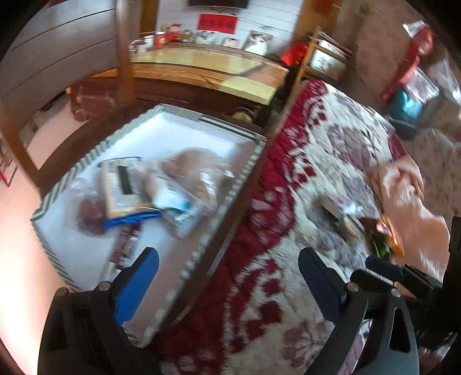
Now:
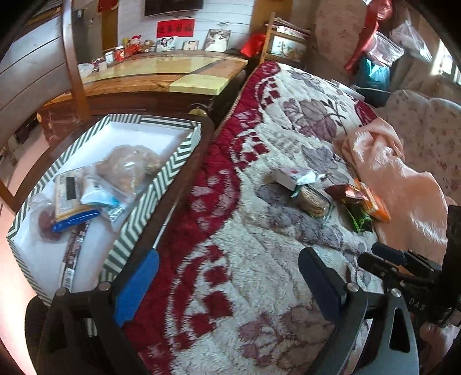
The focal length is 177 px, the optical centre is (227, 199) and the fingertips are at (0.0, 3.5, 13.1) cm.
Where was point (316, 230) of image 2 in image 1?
[350, 255]
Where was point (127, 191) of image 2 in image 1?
[203, 198]
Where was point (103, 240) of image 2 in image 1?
[164, 244]
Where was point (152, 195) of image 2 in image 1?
[229, 207]
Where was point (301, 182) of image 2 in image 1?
[345, 212]
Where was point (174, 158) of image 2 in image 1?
[246, 172]
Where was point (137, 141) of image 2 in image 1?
[194, 140]
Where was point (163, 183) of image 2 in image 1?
[234, 195]
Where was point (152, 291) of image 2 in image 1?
[206, 297]
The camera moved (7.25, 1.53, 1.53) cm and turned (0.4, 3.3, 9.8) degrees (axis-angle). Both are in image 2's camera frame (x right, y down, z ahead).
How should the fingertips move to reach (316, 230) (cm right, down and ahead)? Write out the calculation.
In image 1: (350, 255)
Lens distortion: too large to triangulate
Estimated depth ≈ 21.1 cm
Right of the camera ≈ 11.6 cm
Down from the camera ≈ 4.1 cm
Offset = (right, down, depth) - fingertips = (11.6, 4.1, 21.1) - (0.0, 3.5, 13.1) = (11.6, 0.6, 8.0) cm
Between the fingers? no
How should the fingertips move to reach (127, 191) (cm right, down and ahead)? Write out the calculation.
In image 1: (203, 198)
Lens distortion: too large to triangulate
Estimated depth ≈ 17.0 cm
Right of the camera ≈ -10.9 cm
Down from the camera ≈ -0.8 cm
Offset = (right, down, depth) - fingertips = (-10.9, -0.8, 17.0) - (0.0, 3.5, 13.1) = (-10.9, -4.3, 3.9) cm
Between the fingers? no
